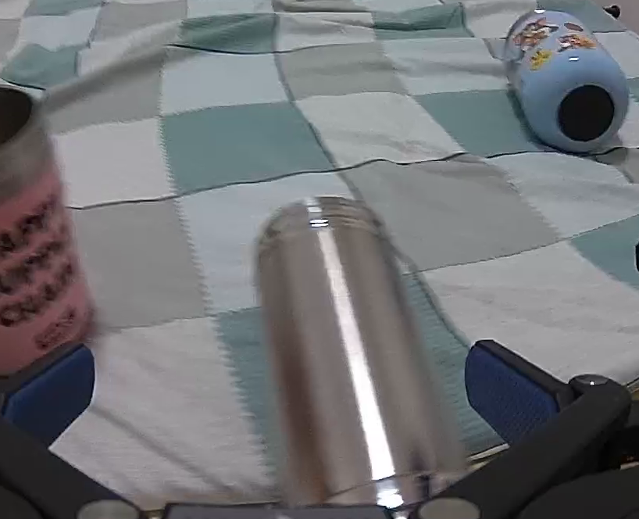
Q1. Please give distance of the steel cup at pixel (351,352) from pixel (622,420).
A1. approx. 0.113 m

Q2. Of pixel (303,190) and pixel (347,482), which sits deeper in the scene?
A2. pixel (303,190)

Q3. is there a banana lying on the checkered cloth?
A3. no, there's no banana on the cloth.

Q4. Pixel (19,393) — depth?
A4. approx. 0.104 m

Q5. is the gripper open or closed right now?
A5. open

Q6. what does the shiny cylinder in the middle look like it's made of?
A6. shiny metal

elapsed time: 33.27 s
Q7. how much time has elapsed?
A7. 33.27 seconds have elapsed.

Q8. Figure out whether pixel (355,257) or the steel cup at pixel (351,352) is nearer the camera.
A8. the steel cup at pixel (351,352)

